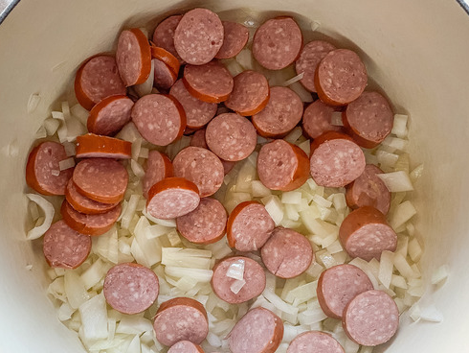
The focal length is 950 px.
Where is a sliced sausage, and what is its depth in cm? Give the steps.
Pixel: (367, 234)
Opposite edges: (341, 225), (397, 244)
Span in pixels = √((397 - 341)² + (244 - 225)²) = 59 px
Real span ≈ 3.3 cm
Distance from the camera = focal length · real span / span in pixels = 950 · 3.3 / 59 = 53.1 cm
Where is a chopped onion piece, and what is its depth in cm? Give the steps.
Pixel: (46, 216)
Opposite edges: (37, 238), (42, 197)
Span in pixels = √((42 - 37)² + (238 - 197)²) = 41 px
Real span ≈ 2.3 cm
Distance from the camera = focal length · real span / span in pixels = 950 · 2.3 / 41 = 53.3 cm
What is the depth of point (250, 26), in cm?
53.3
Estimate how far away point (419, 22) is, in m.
0.486
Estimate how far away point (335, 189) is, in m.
0.543
